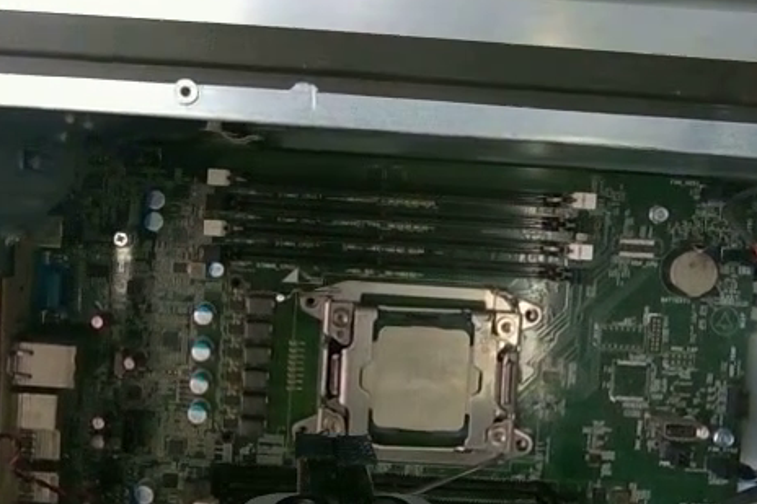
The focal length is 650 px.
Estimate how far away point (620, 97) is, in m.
0.126
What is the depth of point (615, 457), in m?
0.280
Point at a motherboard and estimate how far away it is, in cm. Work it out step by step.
Pixel: (529, 333)
Endpoints: (13, 350), (742, 367)
Size in pixels = √((742 - 13)² + (367 - 350)²) = 729 px
Real size ≈ 30.7 cm
Distance from the camera = focal length × real size / size in pixels = 650 × 30.7 / 729 = 27.4 cm
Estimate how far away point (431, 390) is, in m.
0.270
